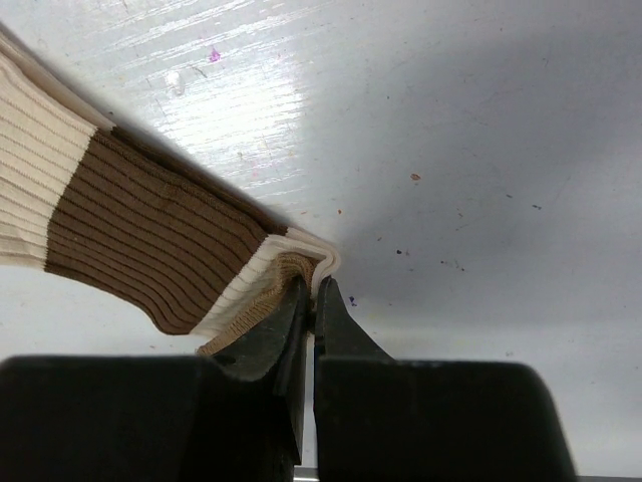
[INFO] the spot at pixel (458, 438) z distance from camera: 1.2in
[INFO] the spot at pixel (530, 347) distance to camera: 6.7in
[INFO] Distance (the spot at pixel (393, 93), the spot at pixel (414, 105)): 0.3in
